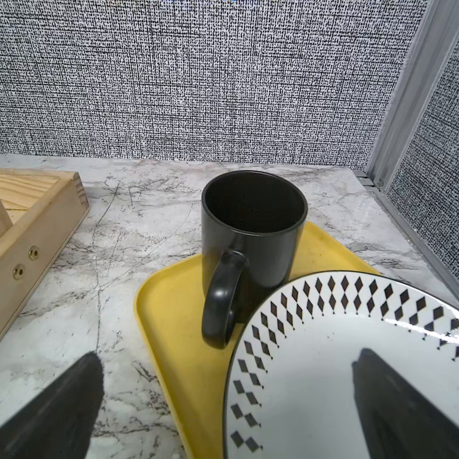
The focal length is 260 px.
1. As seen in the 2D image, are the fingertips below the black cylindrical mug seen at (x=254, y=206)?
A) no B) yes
B
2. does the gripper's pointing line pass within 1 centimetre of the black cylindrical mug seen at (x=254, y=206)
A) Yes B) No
B
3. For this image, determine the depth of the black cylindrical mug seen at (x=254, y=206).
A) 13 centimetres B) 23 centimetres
B
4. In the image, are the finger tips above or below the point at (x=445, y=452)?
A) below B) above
B
